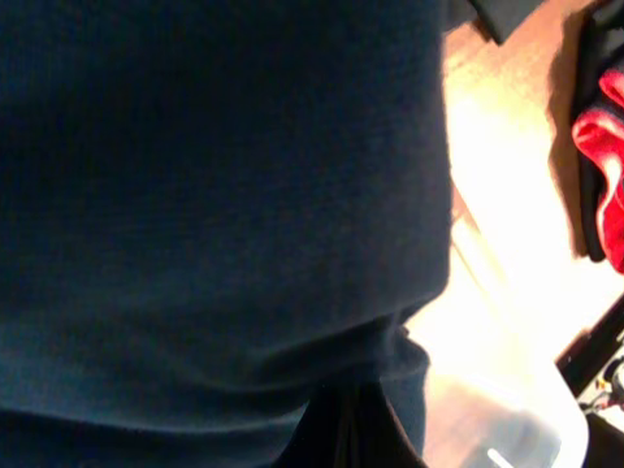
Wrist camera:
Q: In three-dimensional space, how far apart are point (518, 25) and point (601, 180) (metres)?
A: 0.148 m
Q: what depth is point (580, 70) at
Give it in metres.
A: 0.277 m
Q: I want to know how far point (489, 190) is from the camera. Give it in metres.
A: 0.279 m
